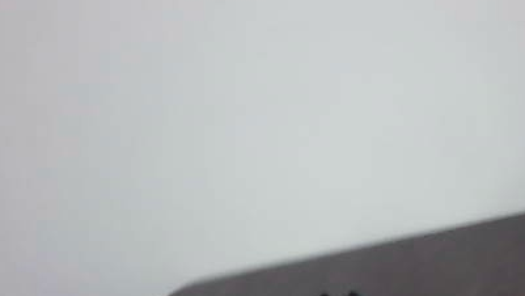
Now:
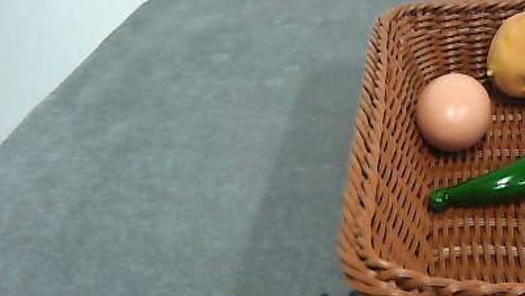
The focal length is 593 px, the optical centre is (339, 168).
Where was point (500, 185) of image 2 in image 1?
out of view
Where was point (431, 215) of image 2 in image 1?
out of view
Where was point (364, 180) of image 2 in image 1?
out of view
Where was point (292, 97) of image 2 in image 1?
out of view
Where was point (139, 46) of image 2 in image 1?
out of view
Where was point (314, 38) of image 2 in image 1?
out of view
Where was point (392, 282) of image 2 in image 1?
out of view
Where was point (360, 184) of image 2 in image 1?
out of view
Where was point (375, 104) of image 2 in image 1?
out of view
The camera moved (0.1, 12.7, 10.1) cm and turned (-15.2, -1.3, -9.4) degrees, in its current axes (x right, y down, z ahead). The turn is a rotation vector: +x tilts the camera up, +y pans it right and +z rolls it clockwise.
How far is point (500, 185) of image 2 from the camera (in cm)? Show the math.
Match in image 1: out of view, so can't triangulate
Depth ≈ 29.8 cm
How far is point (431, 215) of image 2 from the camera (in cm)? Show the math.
Match in image 1: out of view, so can't triangulate
Depth ≈ 30.8 cm
